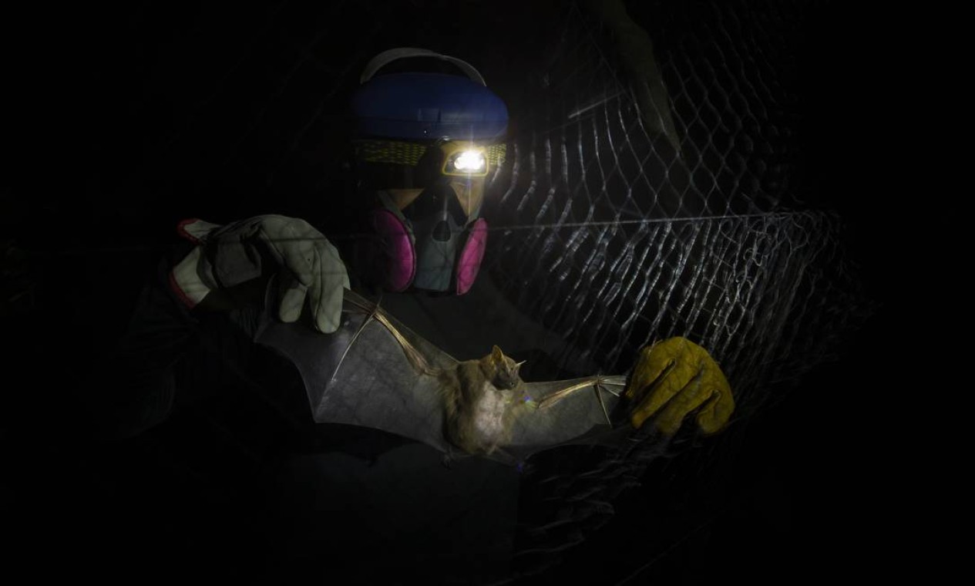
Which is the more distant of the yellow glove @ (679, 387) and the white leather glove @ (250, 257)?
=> the yellow glove
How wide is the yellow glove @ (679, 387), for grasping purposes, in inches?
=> 4.7 inches
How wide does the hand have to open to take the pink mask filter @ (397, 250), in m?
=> 0.092 metres
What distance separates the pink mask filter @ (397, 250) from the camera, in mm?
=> 799 millimetres
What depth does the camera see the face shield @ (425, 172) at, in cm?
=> 79.2 centimetres
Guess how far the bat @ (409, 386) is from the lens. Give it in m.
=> 0.742 metres
